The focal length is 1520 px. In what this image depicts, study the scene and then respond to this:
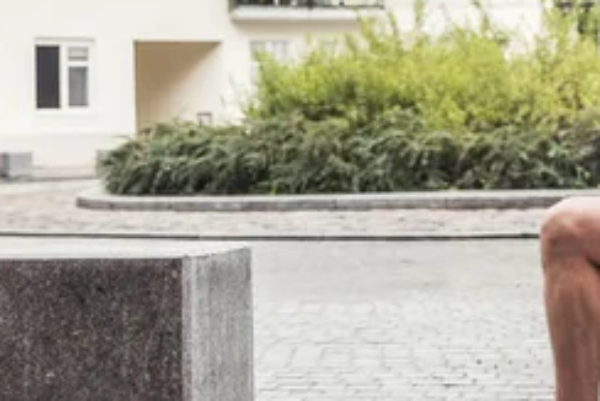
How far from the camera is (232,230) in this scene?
51.1 ft

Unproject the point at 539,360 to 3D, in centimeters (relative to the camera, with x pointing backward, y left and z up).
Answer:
(-760, -119, -79)

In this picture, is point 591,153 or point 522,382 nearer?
point 522,382

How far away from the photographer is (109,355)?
4567 millimetres

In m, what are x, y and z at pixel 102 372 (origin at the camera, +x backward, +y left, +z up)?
(-4.57, 0.59, -0.51)

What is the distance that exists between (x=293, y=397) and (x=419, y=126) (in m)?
12.6

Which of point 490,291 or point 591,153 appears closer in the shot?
point 490,291

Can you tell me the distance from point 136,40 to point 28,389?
117ft

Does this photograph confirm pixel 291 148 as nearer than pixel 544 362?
No

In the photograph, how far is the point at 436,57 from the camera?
20618mm

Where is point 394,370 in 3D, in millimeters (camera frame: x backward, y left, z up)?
(-7363, -455, -811)

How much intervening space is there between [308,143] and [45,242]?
185 inches

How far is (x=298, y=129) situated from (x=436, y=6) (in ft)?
73.7

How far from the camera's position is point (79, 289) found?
459 centimetres

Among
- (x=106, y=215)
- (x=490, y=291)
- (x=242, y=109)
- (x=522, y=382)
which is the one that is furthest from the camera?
(x=242, y=109)

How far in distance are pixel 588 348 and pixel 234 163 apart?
1473cm

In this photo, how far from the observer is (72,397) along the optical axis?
4.61 meters

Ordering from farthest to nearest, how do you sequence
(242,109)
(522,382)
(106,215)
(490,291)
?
1. (242,109)
2. (106,215)
3. (490,291)
4. (522,382)

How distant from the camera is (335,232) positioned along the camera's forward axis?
49.5ft

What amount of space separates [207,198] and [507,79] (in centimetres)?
444

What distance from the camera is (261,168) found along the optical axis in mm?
18891

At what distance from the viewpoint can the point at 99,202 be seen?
1874cm

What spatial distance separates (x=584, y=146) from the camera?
18053 millimetres
